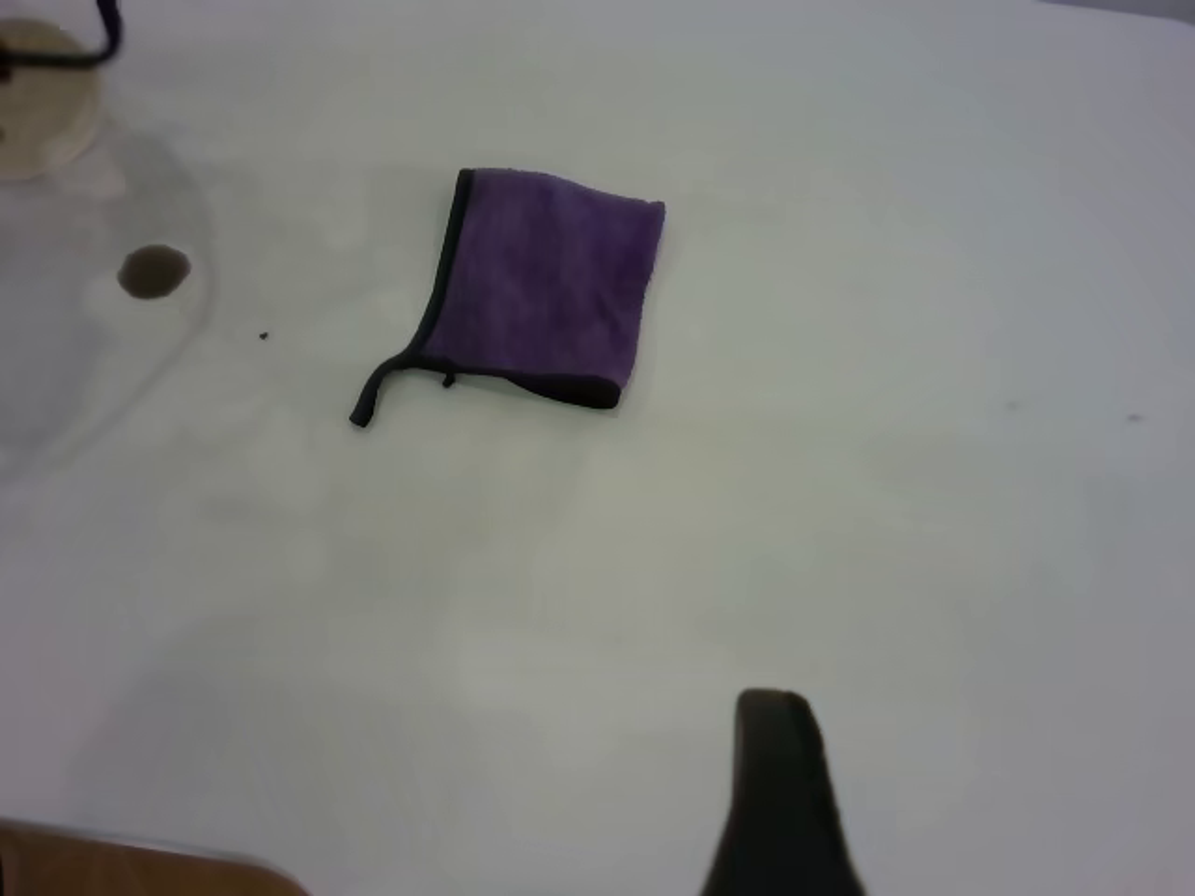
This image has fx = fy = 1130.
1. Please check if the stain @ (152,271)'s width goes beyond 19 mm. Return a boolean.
True
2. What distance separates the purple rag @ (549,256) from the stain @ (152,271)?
204 mm.
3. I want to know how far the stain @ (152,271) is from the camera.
587 mm.
